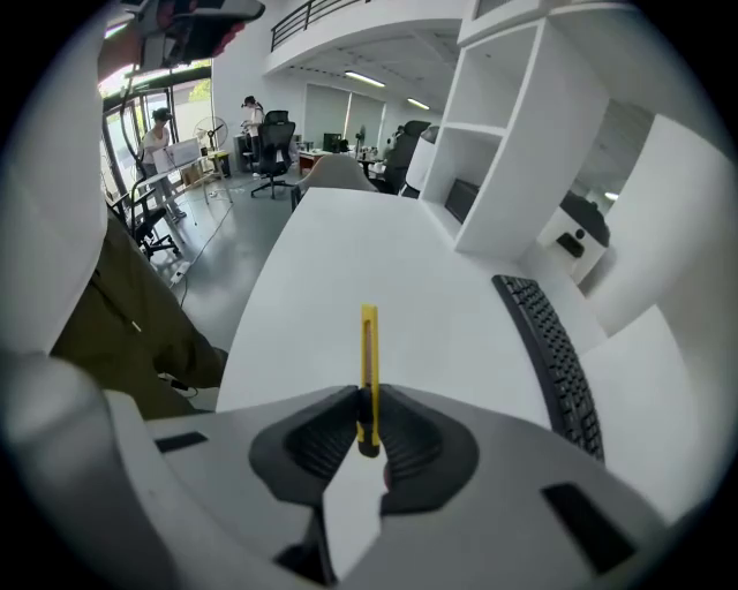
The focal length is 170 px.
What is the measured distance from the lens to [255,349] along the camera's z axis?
0.546 feet

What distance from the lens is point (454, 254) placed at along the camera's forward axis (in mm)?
347

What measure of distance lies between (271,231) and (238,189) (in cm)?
170.4

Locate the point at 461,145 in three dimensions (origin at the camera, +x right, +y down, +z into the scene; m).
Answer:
(0.262, -0.435, 0.373)

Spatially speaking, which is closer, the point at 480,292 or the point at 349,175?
the point at 480,292

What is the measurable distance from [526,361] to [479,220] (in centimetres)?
26.9

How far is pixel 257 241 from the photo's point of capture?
139.9 cm

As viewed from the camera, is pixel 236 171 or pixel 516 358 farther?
pixel 236 171

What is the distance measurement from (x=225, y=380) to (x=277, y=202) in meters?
2.449

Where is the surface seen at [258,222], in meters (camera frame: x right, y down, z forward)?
(-1.189, -0.788, 1.587)

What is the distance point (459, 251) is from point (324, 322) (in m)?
0.323

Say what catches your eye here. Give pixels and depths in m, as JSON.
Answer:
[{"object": "slim yellow utility knife", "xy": [367, 369], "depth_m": 0.109}]

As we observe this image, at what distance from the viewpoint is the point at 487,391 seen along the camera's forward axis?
17.3 cm

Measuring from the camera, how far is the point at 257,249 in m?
1.333

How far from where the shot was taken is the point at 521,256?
369 millimetres

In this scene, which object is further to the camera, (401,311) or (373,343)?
(401,311)

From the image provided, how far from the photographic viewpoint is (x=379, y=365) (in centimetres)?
17.8

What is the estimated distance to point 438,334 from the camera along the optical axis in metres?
0.215
